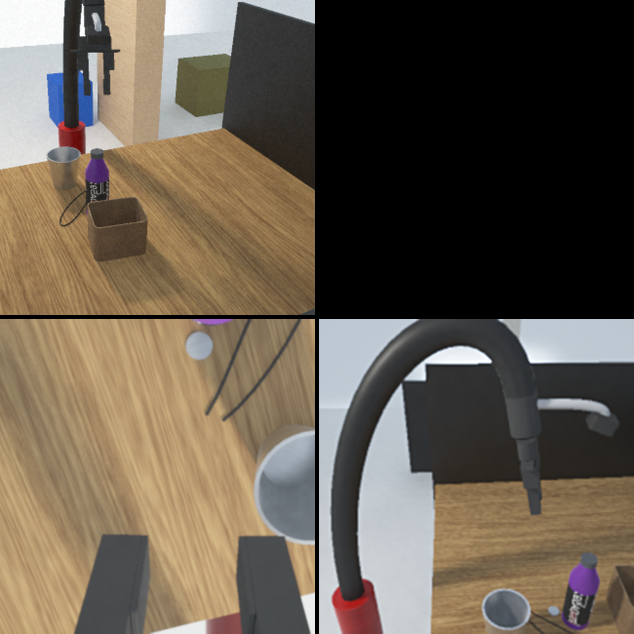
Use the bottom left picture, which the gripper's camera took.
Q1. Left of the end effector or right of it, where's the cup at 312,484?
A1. right

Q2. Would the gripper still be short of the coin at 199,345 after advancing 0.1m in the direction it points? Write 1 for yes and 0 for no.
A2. 1

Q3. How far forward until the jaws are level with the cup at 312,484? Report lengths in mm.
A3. 236mm

